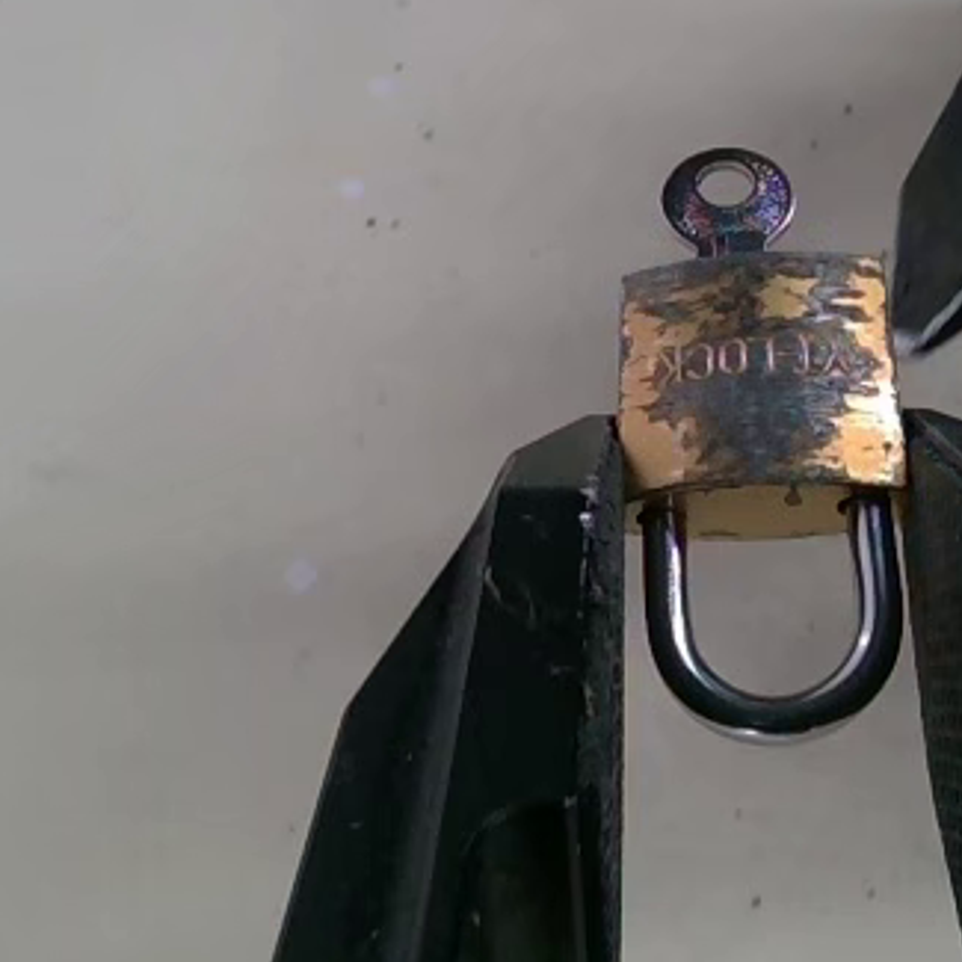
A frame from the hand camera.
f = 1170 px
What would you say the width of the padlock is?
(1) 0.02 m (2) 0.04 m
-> (1) 0.02 m
